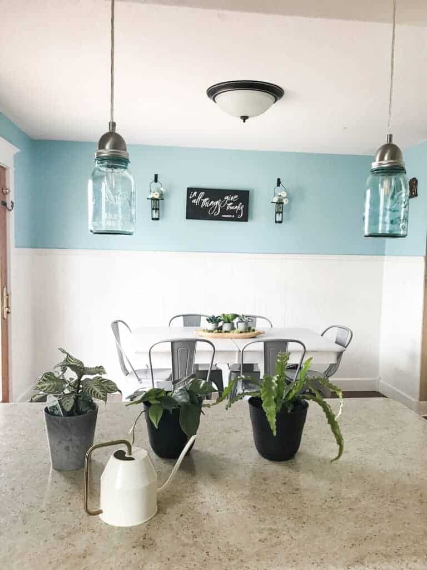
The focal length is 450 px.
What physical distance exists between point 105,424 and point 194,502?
548 millimetres

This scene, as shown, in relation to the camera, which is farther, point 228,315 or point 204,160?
point 204,160

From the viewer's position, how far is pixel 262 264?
181 inches

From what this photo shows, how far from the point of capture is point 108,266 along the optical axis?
14.6 feet

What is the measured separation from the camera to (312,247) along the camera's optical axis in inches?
184

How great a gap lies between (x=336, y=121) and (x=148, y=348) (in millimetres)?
2228

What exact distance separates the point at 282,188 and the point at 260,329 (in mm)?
1535

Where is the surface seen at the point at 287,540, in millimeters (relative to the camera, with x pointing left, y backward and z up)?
(-145, -891, -503)

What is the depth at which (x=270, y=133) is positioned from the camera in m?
3.89

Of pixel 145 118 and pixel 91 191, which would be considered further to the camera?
pixel 145 118

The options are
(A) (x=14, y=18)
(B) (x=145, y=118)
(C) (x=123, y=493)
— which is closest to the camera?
(C) (x=123, y=493)

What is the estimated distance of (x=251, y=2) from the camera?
1.65m

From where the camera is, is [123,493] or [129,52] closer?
[123,493]

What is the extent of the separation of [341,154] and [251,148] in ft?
3.09

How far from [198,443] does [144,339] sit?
2163 millimetres

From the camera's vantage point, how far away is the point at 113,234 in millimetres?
1217

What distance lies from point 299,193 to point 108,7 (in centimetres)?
301

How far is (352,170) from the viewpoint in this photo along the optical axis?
183 inches

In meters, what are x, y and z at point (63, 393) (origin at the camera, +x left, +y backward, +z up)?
(0.38, -1.15, -0.27)

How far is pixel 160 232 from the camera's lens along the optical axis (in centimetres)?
449

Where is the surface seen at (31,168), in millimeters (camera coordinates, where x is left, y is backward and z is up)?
(1707, -4258, 1090)

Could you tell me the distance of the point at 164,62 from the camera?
2.45 meters

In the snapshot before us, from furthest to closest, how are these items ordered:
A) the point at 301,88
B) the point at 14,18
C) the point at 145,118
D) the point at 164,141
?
the point at 164,141
the point at 145,118
the point at 301,88
the point at 14,18
